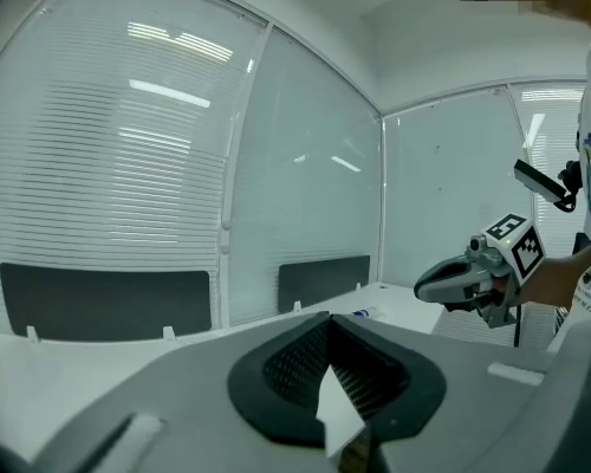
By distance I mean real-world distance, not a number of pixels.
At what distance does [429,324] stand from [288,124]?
123.5 cm

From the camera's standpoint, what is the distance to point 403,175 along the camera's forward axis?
4.104 feet

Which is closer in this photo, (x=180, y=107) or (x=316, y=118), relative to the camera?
(x=180, y=107)

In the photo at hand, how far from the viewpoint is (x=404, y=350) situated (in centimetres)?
6.0

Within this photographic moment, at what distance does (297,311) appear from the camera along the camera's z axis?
2.909 ft

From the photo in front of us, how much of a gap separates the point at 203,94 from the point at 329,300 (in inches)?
47.55

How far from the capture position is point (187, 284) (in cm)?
60.8

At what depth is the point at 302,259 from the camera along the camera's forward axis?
95.6cm

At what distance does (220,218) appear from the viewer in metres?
0.694

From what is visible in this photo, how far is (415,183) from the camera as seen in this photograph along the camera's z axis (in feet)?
3.846

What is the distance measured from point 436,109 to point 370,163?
746 millimetres

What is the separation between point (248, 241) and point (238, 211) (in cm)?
13.9

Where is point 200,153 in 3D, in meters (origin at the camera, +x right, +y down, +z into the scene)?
(-0.373, -0.311, 0.625)

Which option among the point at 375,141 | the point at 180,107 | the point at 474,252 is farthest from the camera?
the point at 375,141

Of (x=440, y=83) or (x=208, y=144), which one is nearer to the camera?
(x=208, y=144)

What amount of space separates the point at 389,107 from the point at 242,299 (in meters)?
1.938

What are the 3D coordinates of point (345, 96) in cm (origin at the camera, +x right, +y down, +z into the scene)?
(35.4, -110.4, 113.2)

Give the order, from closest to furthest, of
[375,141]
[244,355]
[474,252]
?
[244,355] < [474,252] < [375,141]

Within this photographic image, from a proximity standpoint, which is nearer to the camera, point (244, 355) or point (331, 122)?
point (244, 355)

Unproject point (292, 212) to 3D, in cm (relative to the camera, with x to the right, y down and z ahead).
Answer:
(-1.7, -12.3, 91.0)

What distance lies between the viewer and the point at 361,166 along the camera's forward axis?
1.258 m

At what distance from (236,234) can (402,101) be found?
176.6 centimetres

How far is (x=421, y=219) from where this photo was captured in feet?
3.742
